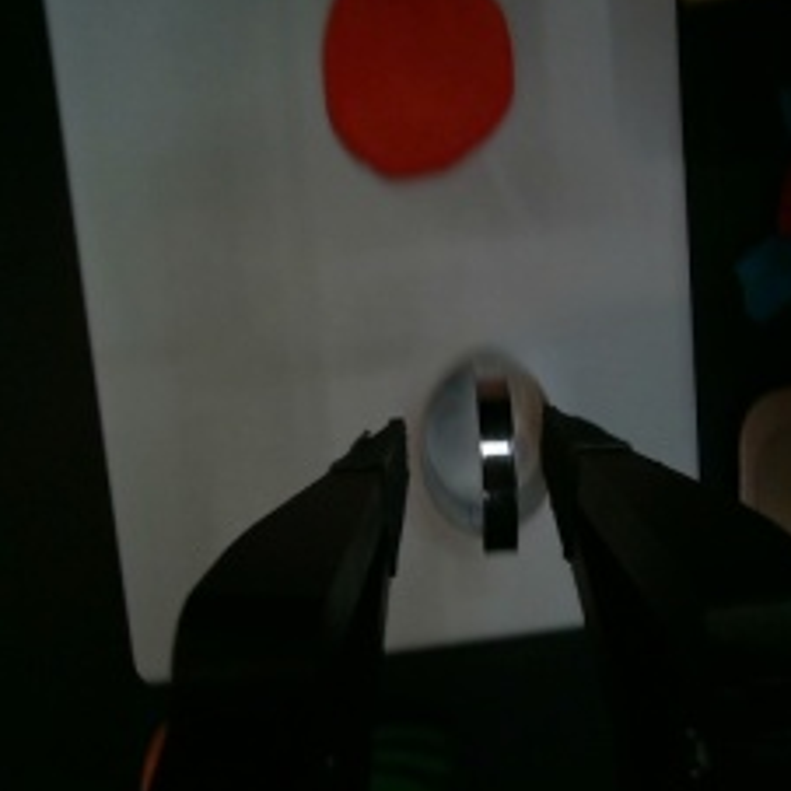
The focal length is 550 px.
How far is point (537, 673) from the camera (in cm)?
26.5
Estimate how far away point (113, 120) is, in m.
0.241
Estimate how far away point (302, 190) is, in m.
0.244
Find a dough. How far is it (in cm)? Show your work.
Location: (418, 50)
Opposite edges: (323, 52), (509, 52)
Span in the image = 509 − 323 = 186 px
True span ≈ 8.1 cm
Distance from the camera = focal length × true span ÷ span in the image = 550 × 8.1 ÷ 186 = 24.0 cm
